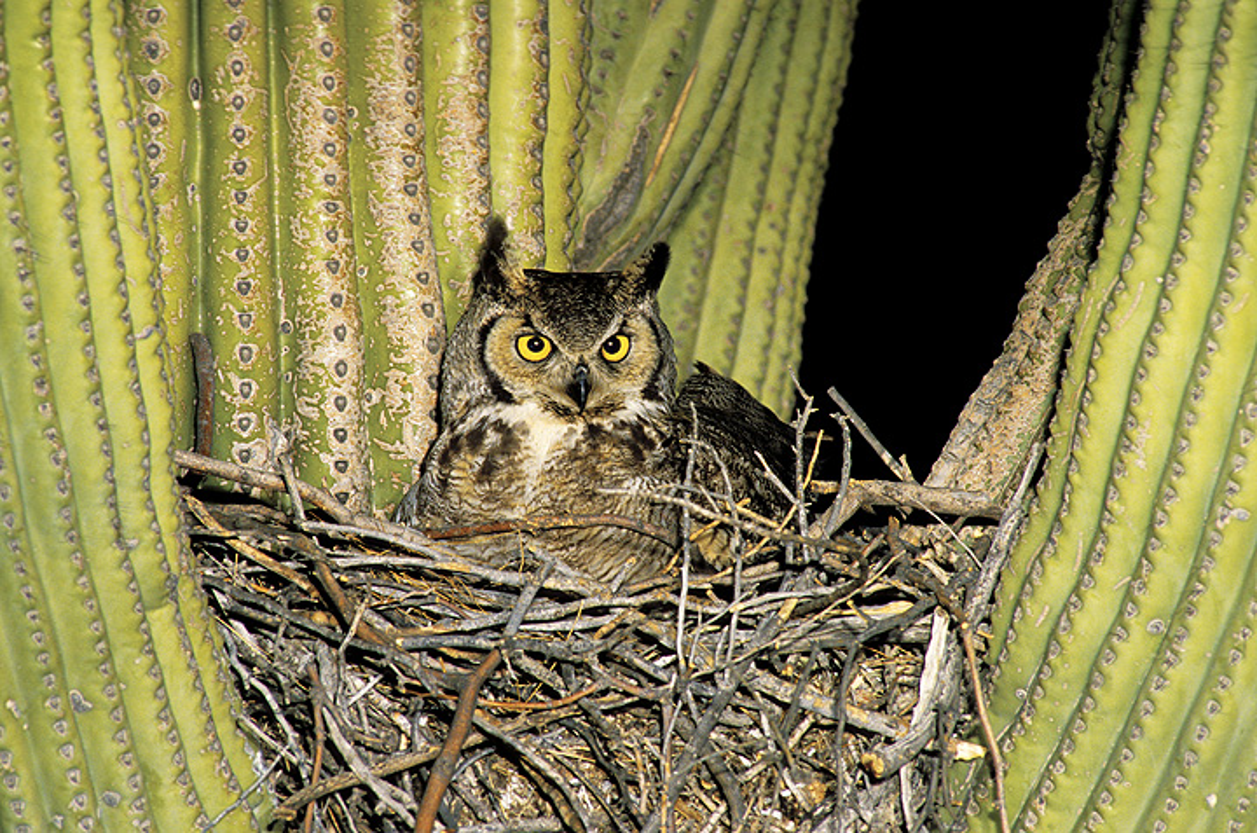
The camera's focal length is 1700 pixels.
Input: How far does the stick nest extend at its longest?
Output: 0.54 m
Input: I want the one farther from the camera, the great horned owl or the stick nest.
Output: the great horned owl
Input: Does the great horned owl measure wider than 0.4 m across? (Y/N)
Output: N
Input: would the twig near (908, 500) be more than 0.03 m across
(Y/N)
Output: N
